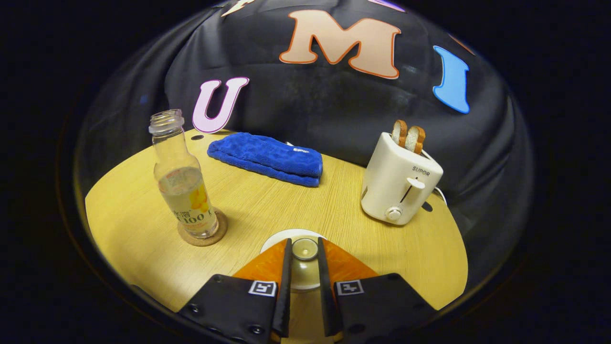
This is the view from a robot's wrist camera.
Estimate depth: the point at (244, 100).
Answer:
51.5 cm
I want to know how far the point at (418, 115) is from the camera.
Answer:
35.2 cm
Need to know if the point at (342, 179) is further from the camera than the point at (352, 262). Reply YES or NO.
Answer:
YES
